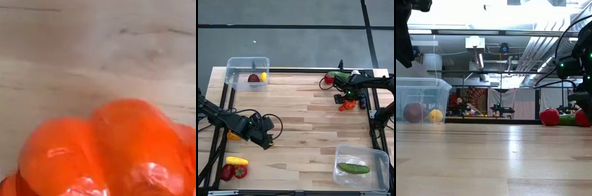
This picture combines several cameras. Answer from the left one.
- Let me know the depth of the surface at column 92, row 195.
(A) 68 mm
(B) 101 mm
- A
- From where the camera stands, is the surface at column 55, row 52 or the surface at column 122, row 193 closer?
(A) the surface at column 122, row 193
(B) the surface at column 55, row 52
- A
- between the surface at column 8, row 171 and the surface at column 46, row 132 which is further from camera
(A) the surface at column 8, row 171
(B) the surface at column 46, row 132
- A
